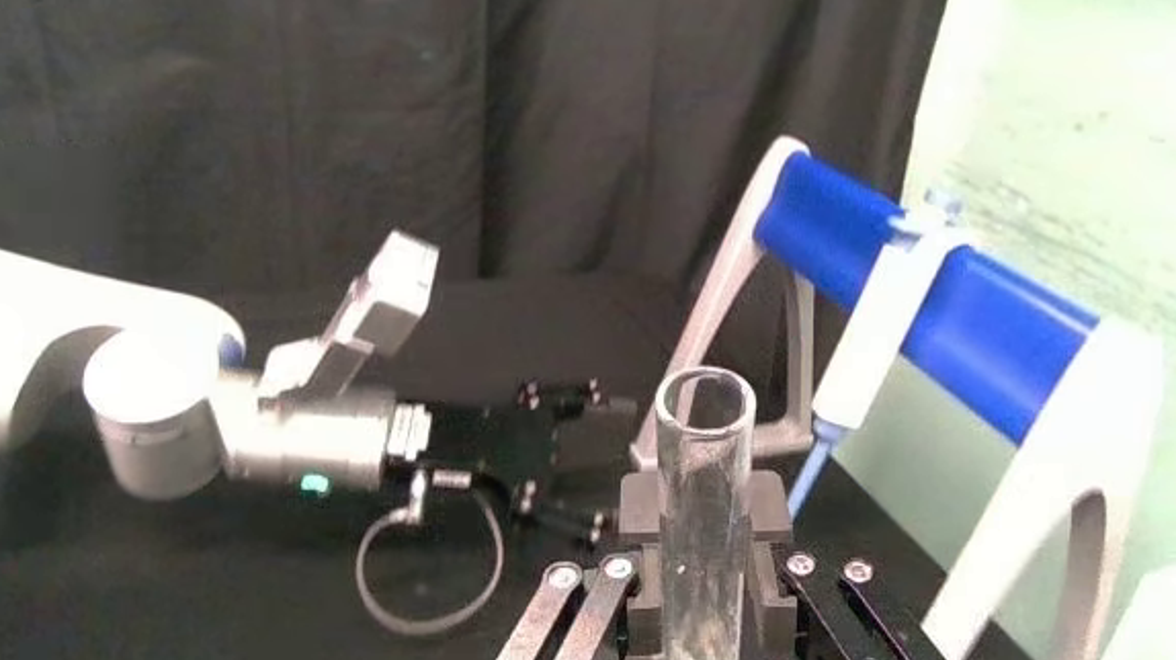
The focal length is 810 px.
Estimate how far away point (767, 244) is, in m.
0.569
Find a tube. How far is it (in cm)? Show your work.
Position in the image: (703, 404)
Edges: (660, 514), (746, 514)
Apparent size = 746 − 660 = 86 px
Real size ≈ 1.7 cm
Distance from the camera = focal length × real size ÷ apparent size = 810 × 1.7 ÷ 86 = 16.0 cm
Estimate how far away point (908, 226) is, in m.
0.415
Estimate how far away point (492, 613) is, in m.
0.498
